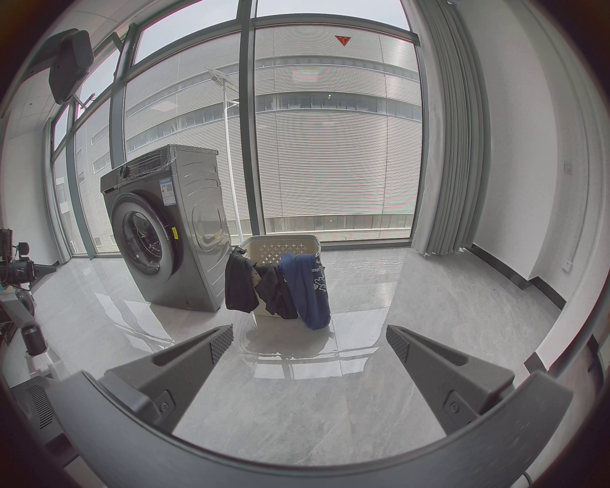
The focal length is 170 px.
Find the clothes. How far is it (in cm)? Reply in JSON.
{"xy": [305, 287], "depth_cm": 63.1}
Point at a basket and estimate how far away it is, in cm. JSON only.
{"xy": [283, 245], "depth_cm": 88.3}
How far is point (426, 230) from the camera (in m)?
1.177
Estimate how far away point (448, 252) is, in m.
1.238
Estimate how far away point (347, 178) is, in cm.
129.1
